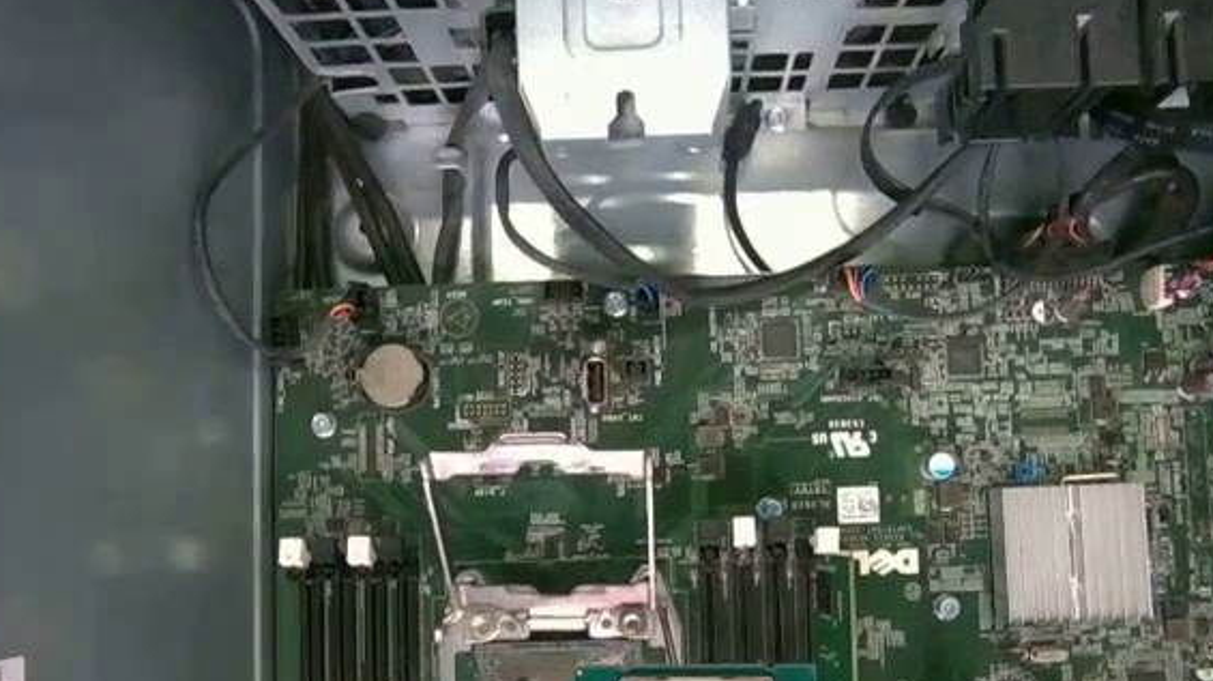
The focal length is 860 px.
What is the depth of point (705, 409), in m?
0.27
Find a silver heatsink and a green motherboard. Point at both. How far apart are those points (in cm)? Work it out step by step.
Silver heatsink: at (1074, 561), depth ≈ 25.4 cm
Green motherboard: at (844, 432), depth ≈ 26.8 cm
Offset across the image ≈ 7.7 cm
Depth offset = 26.8 - 25.4 = 1.4 cm
Total distance = √(offset across the image² + depth offset²) = √(7.7² + 1.4²) = 7.8 cm
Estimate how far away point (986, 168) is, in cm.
26.2
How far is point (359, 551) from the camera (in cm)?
25.1
